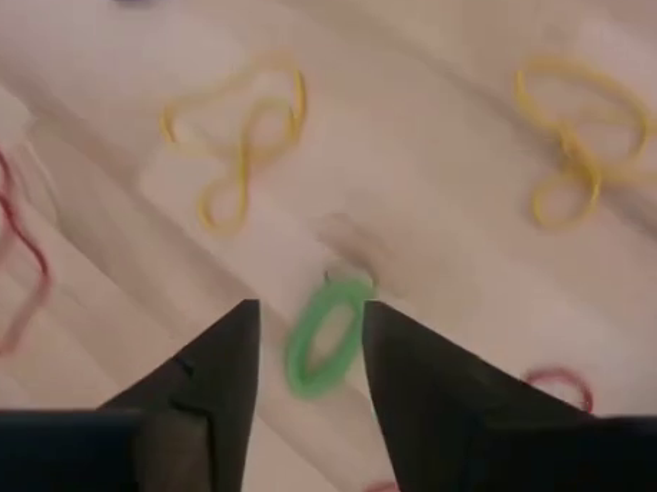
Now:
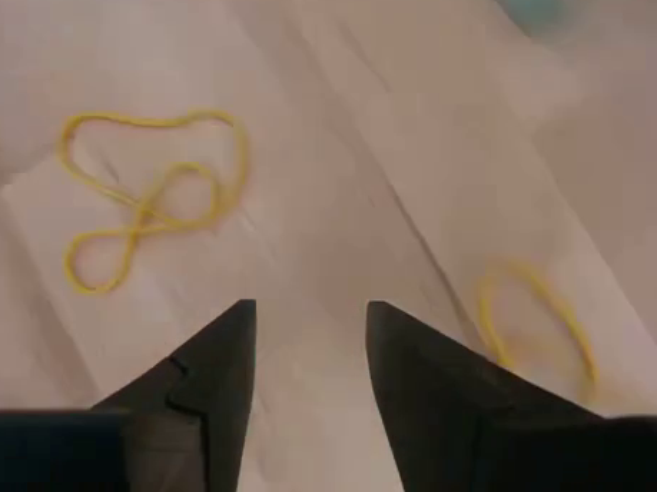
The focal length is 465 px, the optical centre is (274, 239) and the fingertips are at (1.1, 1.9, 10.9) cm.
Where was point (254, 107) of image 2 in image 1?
[293, 43]
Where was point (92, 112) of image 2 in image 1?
[176, 97]
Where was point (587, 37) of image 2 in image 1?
out of view
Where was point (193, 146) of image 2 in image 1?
[261, 92]
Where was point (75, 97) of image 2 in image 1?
[161, 92]
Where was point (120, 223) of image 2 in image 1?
[227, 168]
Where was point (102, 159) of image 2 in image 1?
[199, 130]
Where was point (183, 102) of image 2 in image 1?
[237, 60]
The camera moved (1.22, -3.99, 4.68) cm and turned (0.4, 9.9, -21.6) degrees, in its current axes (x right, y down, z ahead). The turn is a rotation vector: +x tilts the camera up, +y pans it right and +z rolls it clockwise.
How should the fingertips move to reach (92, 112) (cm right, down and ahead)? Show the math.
In image 1: (176, 97)
Lens distortion: small
Without the rotation = (176, 97) rotated by (-0.4, -9.9, 21.6) degrees = (153, 52)
Disparity in x = 153 − 92 = 61 px
Pixels from centre = 153 − 274 = -121 px
Depth = (focal length × move right − pixels from centre × move ahead) ÷ disparity = (465 × 1.22 − (-121) × 4.68) ÷ 61 = (567.3 − (-566.28)) ÷ 61 = 1133.58 ÷ 61 = 18.6 cm
Right of the camera = (x − centre x) × depth ÷ focal length = (92 − 274) × 18.6 ÷ 465 = -7.3 cm
Down from the camera = (y − centre y) × depth ÷ focal length = (112 − 239) × 18.6 ÷ 465 = -5.1 cm
From the fingertips = (right, down, depth) − fingertips = (-7.3, -5.1, 18.6) − (1.1, 1.9, 10.9) = (-8.4, -7.0, 7.7) cm
Between the fingers? no
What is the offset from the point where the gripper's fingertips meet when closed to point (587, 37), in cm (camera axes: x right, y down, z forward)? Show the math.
In image 1: out of view, so can't triangulate
Depth ≈ 15.0 cm
Right of the camera = (x − centre x) × depth ÷ focal length = (587 − 274) × 15.0 ÷ 465 = 10.1 cm
Down from the camera = (y − centre y) × depth ÷ focal length = (37 − 239) × 15.0 ÷ 465 = -6.5 cm
From the fingertips = (right, down, depth) − fingertips = (10.1, -6.5, 15.0) − (1.1, 1.9, 10.9) = (9.0, -8.4, 4.1) cm
Between the fingers? no
